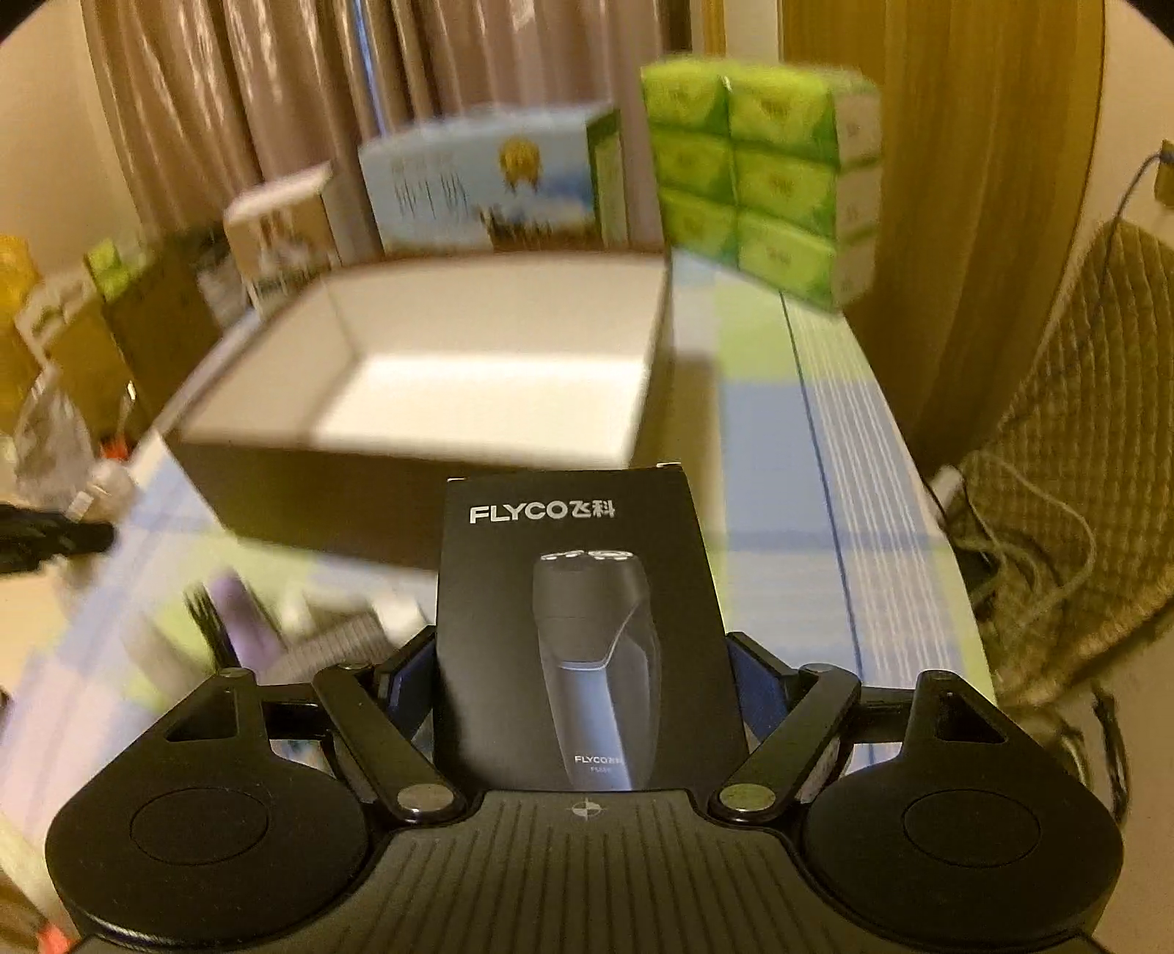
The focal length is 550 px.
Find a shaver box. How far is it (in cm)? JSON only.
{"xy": [536, 717], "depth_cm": 10.6}
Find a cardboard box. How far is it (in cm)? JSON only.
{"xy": [299, 227], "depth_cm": 50.0}
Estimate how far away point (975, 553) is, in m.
0.65
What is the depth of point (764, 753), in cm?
6.6
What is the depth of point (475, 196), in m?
0.50
